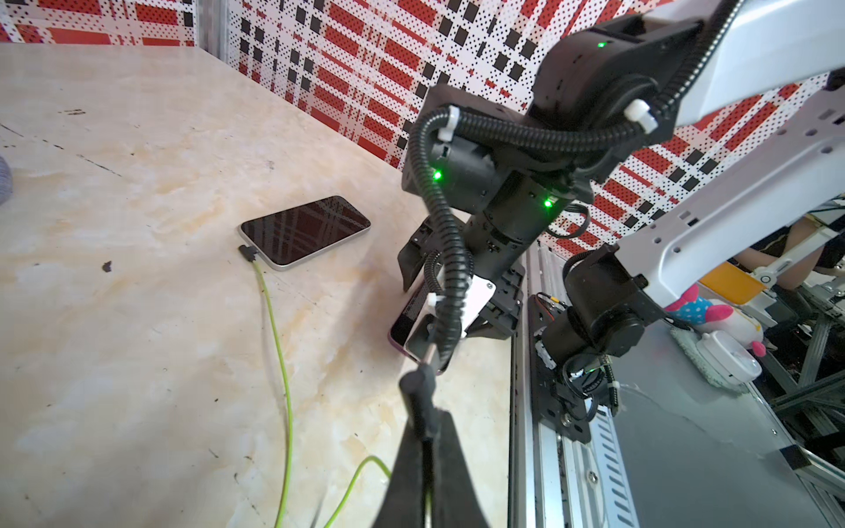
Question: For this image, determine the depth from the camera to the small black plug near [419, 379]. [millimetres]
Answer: 75 millimetres

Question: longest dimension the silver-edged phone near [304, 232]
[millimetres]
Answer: 154 millimetres

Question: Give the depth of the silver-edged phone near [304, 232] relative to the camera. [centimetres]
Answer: 35 centimetres

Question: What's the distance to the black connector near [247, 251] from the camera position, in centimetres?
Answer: 30 centimetres

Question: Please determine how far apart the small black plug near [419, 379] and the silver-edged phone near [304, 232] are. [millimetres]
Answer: 316 millimetres

